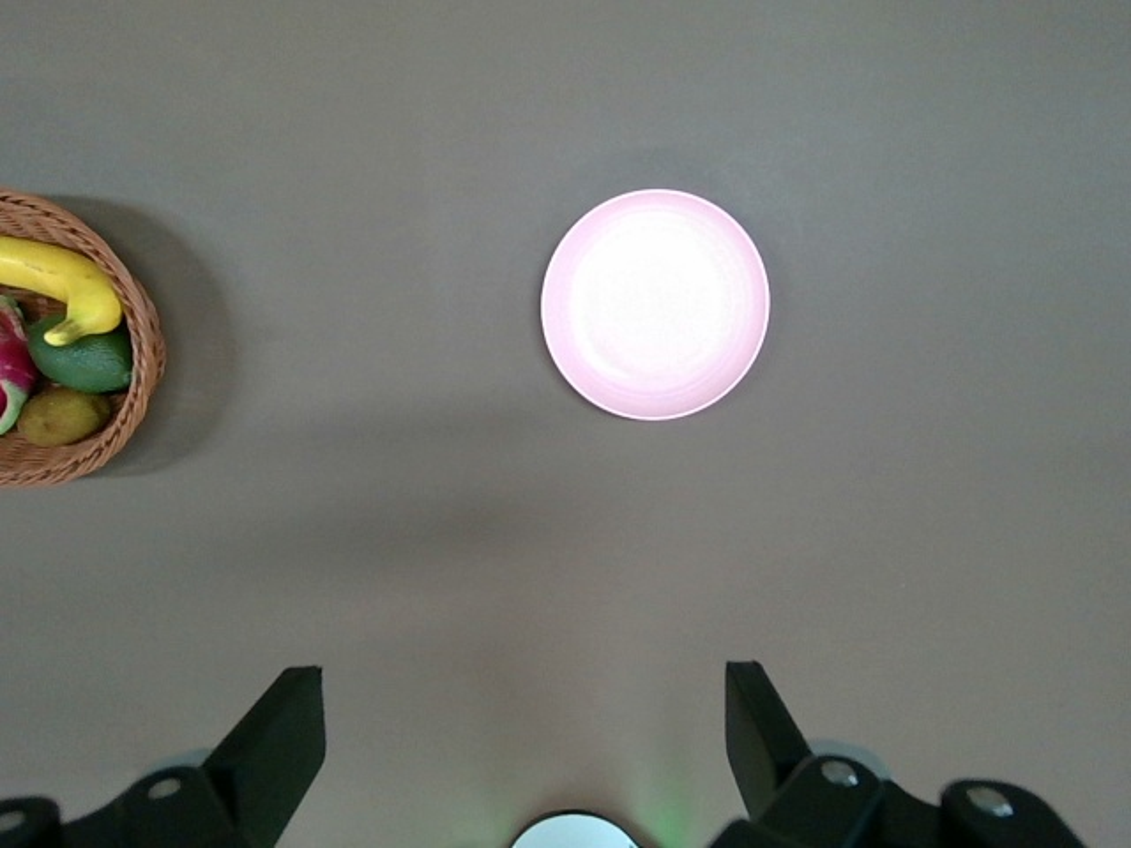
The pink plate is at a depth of 60.7 cm.
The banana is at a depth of 53.0 cm.
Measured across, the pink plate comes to 20.1 cm.
